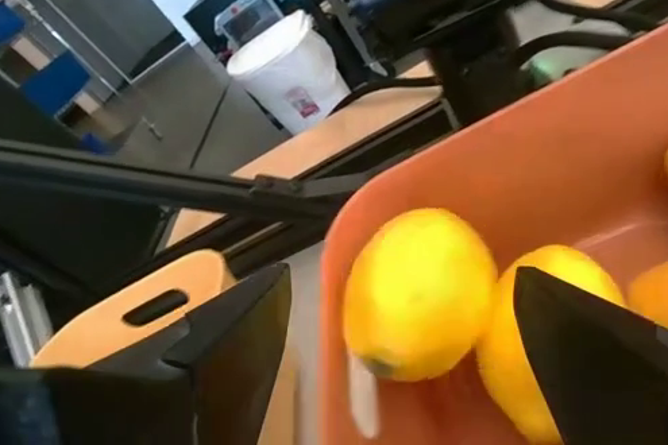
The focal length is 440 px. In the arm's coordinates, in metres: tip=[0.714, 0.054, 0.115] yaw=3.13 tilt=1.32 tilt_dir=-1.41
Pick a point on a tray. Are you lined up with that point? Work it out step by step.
Tray: pixel (498, 135)
Where the gripper would land if lowered vertically: (495, 378)
Offset right in the image: about 0.033 m
Offset up in the image: about 0.078 m
Image right, in the arm's axes = (cos(yaw), sin(yaw)) = (cos(3.13), sin(3.13)) = (-1.000, 0.012)
Image up, in the arm's axes = (-sin(yaw), cos(yaw)) = (-0.012, -1.000)
Move = offset right * image right + offset up * image up = 0.033 * (-1.000, 0.012) + 0.078 * (-0.012, -1.000) = (-0.034, -0.078) m
Goal = tip + move = (0.714, 0.054) + (-0.034, -0.078) = (0.680, -0.024) m
Length of the move = sqrt((-0.034)^2 + (-0.078)^2) = 0.085 m
Lined up (within 0.02 m)? 0.085 >= 0.02, so no
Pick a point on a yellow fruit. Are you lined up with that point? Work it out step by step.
Yellow fruit: pixel (417, 297)
Where the gripper would land if lowered vertically: (495, 378)
Offset right in the image: about -0.010 m
Offset up in the image: about 0.017 m
Image right, in the arm's axes = (cos(yaw), sin(yaw)) = (cos(3.13), sin(3.13)) = (-1.000, 0.012)
Image up, in the arm's axes = (-sin(yaw), cos(yaw)) = (-0.012, -1.000)
Move = offset right * image right + offset up * image up = -0.010 * (-1.000, 0.012) + 0.017 * (-0.012, -1.000) = (0.010, -0.017) m
Goal = tip + move = (0.714, 0.054) + (0.010, -0.017) = (0.724, 0.037) m
Length of the move = sqrt(0.010^2 + (-0.017)^2) = 0.01972 m
Lined up (within 0.02 m)? 0.01972 < 0.02, so yes
